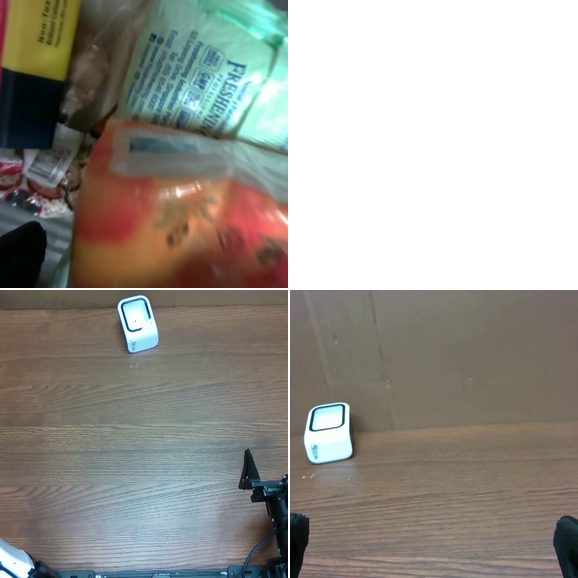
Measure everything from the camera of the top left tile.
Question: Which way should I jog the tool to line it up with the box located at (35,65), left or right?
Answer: Left.

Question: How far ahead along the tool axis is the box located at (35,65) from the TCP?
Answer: 1.6 inches.

